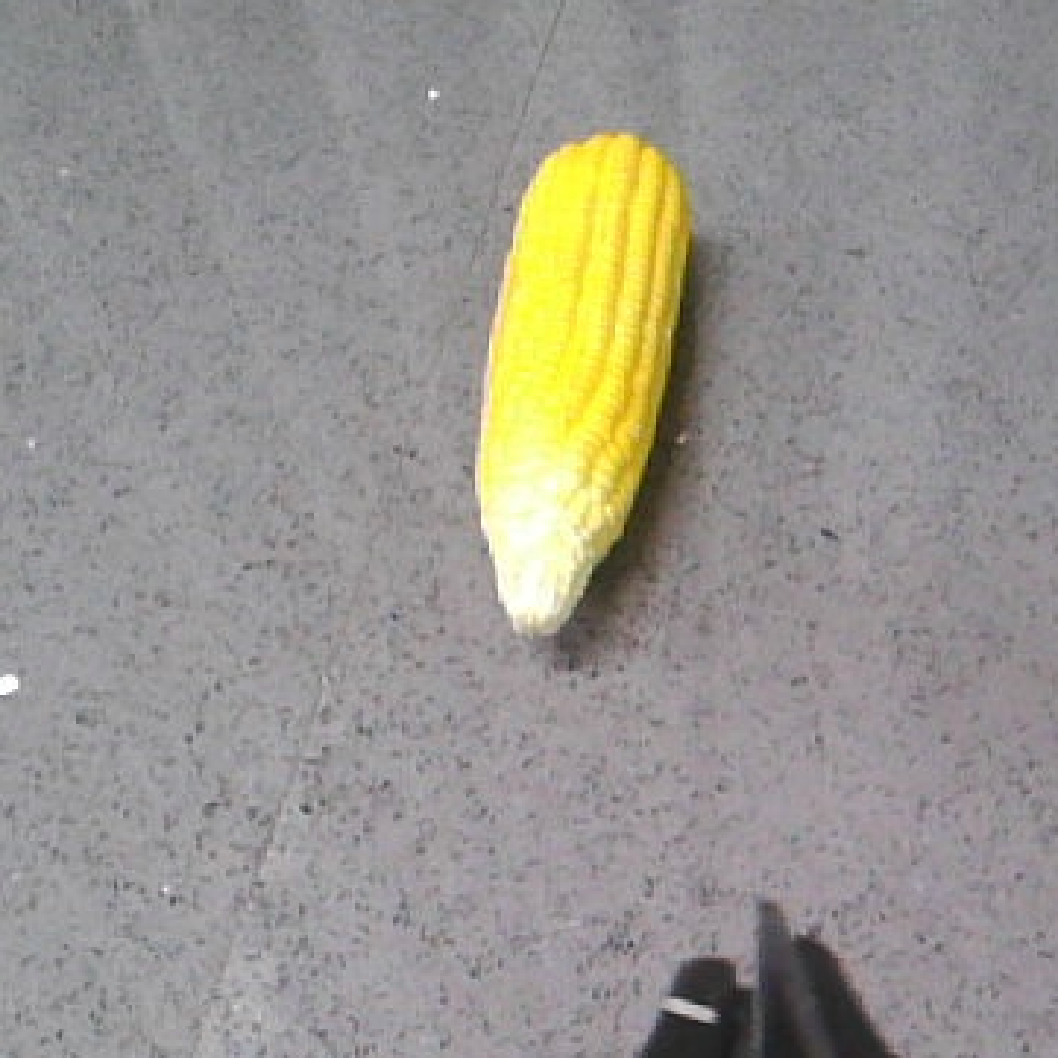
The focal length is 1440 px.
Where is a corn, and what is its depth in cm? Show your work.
Position in the image: (605, 218)
Endpoints: (486, 369), (660, 398)
Span in the image = sqrt((660 - 486)^2 + (398 - 369)^2) = 176 px
Actual span: about 4.6 cm
Distance = focal length * actual span / span in the image = 1440 * 4.6 / 176 = 37.6 cm
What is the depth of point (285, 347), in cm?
44.4
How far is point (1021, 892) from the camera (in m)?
0.32
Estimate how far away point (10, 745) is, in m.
0.35
